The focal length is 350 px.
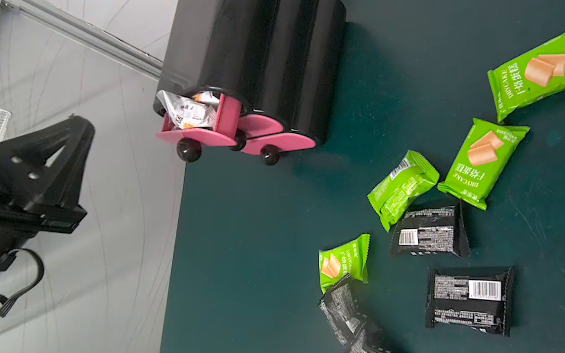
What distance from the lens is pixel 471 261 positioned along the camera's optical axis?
1.003 ft

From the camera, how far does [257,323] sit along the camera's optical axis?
51.8 centimetres

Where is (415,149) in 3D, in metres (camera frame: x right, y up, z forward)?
(0.154, 0.028, 0.391)

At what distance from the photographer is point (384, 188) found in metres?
0.387

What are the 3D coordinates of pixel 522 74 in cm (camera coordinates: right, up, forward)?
(22.2, 8.7, 31.1)

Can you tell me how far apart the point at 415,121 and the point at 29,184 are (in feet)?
1.272

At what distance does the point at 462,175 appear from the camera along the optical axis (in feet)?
1.072

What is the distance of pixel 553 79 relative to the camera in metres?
0.291

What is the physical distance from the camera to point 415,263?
0.349 meters

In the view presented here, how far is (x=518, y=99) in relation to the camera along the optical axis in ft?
1.011

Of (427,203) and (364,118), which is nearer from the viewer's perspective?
(427,203)

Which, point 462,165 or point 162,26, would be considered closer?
point 462,165

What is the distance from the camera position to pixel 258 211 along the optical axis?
0.594m

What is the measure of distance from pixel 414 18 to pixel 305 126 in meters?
0.187

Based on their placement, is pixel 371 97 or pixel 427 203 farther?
pixel 371 97

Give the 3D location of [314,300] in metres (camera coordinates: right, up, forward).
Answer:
(0.043, -0.153, 0.443)

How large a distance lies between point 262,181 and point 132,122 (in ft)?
1.534

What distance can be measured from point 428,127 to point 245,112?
0.221 meters

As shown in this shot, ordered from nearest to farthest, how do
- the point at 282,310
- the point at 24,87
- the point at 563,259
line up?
the point at 563,259 < the point at 282,310 < the point at 24,87

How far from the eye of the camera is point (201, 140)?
0.494 m

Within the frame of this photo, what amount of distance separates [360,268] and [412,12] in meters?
0.312

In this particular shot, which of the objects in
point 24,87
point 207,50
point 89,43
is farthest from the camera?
point 89,43

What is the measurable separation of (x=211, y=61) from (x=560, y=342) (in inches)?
16.91
